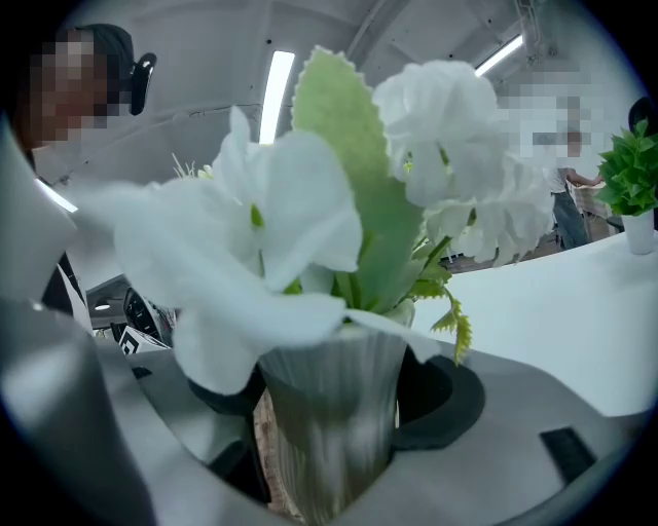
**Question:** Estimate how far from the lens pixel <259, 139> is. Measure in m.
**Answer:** About 1.62 m.

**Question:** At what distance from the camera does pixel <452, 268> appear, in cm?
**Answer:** About 307 cm.

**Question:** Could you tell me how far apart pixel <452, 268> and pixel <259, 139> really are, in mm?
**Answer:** About 4394 mm.

